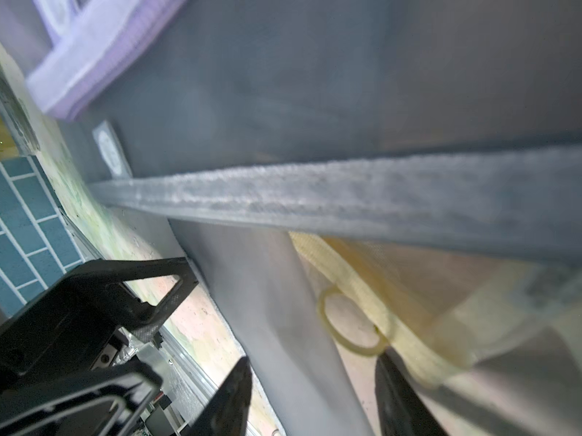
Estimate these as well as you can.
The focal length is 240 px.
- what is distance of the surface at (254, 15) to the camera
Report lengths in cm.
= 5.4
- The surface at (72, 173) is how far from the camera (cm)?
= 32.2
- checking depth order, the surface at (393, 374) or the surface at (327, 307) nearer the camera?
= surface at (393, 374)
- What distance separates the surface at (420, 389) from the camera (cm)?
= 8.1
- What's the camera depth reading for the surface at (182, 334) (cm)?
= 29.1
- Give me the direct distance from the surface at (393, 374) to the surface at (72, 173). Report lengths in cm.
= 40.3
